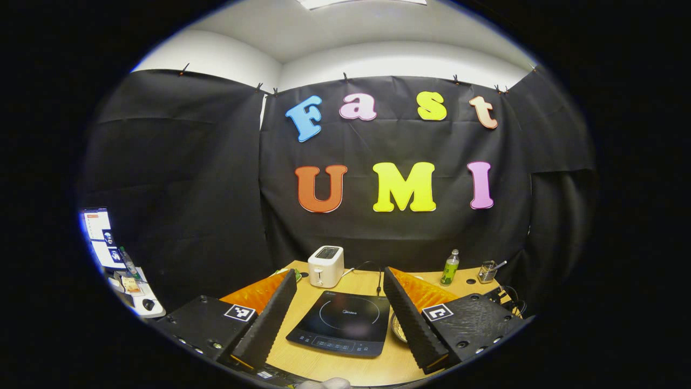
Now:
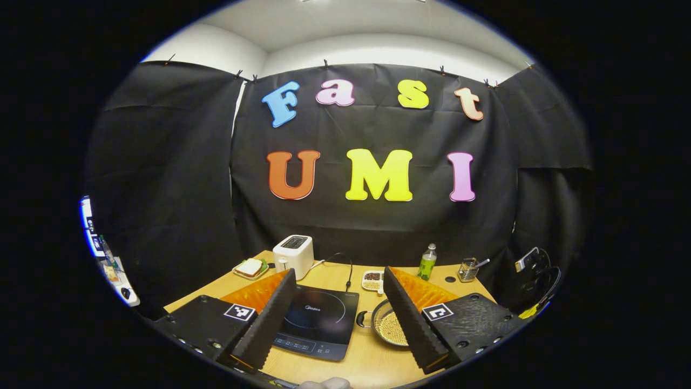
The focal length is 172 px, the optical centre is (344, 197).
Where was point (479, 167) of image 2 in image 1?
[496, 174]
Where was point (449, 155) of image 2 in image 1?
[469, 165]
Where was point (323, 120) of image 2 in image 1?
[348, 134]
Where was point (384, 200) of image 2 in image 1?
[410, 210]
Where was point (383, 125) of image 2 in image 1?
[406, 138]
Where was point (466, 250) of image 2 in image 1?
[486, 254]
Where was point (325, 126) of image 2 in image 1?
[350, 140]
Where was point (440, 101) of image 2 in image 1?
[456, 112]
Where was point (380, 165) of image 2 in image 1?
[405, 177]
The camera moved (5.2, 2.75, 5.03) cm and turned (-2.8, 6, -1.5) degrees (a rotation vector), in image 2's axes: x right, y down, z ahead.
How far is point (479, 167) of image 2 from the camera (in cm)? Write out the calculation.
Match in image 1: (496, 174)
Lens distortion: too large to triangulate
Depth ≈ 71.4 cm
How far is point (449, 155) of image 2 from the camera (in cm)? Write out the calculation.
Match in image 1: (469, 165)
Lens distortion: too large to triangulate
Depth ≈ 74.3 cm
